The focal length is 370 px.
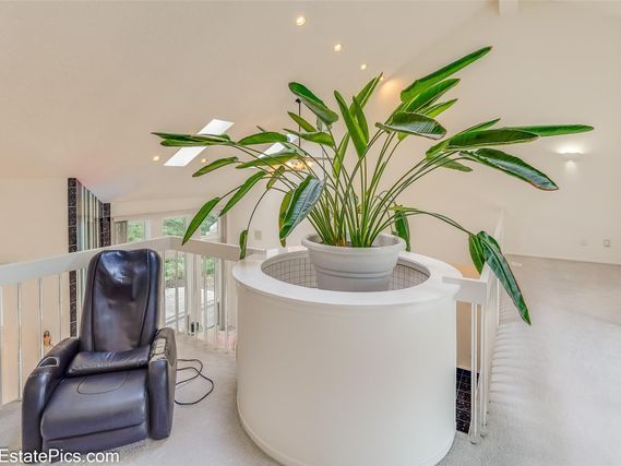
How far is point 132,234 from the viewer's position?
642 centimetres

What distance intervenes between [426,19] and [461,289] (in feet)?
17.3

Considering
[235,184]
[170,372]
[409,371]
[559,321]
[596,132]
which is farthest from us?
[235,184]

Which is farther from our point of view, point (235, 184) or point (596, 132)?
point (235, 184)

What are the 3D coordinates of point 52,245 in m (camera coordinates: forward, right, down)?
(4.88, -3.42, 0.16)

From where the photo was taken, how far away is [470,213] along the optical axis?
6770 millimetres

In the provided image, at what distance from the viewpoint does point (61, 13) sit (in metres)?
2.62

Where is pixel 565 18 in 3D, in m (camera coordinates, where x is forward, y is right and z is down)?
(5.82, 3.97, -3.34)

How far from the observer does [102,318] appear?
2.43m

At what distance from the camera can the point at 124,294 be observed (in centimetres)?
252

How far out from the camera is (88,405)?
6.05 ft

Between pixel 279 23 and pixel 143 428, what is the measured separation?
386 cm

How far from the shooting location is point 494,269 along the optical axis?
1766 millimetres

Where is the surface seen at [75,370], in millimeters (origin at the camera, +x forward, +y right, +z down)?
(2105, -1342, 786)

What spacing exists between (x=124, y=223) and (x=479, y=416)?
5.84 metres

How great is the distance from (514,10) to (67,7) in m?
6.45

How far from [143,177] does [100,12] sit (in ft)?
10.1

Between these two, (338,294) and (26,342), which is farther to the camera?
(26,342)

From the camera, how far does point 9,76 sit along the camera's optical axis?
289cm

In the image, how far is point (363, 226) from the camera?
208 cm

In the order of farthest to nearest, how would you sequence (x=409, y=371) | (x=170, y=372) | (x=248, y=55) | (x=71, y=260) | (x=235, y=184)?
(x=235, y=184), (x=248, y=55), (x=71, y=260), (x=170, y=372), (x=409, y=371)

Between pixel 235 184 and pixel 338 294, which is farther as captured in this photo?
pixel 235 184

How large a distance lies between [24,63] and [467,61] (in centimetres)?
319
